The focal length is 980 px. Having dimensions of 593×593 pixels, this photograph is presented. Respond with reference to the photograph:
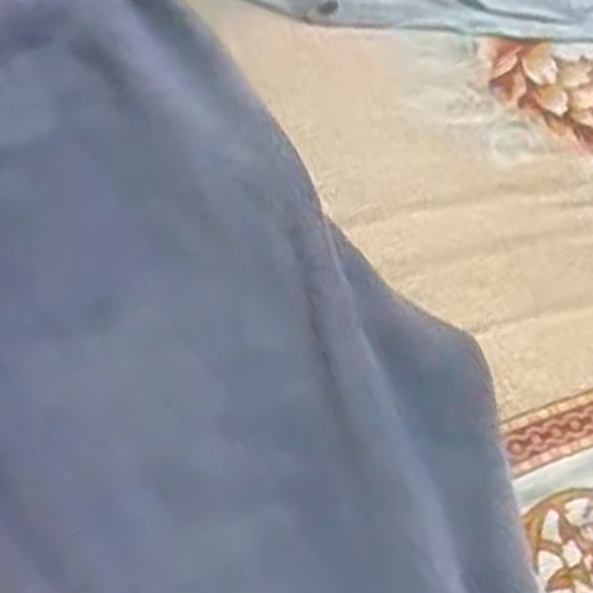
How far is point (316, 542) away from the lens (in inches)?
17.86

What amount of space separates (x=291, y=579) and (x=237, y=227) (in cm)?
19.1

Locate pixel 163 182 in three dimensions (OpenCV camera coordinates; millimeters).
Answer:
(-75, -64, 549)

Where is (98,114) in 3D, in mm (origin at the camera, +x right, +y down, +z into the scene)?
(-116, -107, 566)

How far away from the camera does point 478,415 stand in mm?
492

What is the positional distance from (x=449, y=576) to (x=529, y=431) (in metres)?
0.12

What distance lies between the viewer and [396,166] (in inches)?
25.18

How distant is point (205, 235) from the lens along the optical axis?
0.54 m

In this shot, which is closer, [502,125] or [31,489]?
[31,489]

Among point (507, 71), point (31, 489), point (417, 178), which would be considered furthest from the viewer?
point (507, 71)

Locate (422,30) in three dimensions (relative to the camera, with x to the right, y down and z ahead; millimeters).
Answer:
(88, -190, 714)

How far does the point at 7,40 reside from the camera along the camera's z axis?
582mm

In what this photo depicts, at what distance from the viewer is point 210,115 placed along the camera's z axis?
1.876ft

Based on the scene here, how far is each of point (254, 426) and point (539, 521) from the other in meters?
0.14

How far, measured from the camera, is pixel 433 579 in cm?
44.5

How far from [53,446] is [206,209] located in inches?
6.19

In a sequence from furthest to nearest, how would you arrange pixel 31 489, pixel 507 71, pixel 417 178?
pixel 507 71, pixel 417 178, pixel 31 489

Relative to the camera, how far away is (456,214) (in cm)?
62.4

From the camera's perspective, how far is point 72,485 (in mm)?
461

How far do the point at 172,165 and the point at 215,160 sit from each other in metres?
0.03

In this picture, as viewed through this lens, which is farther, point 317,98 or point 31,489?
point 317,98

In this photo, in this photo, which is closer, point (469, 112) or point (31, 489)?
point (31, 489)

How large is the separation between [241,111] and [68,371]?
188mm
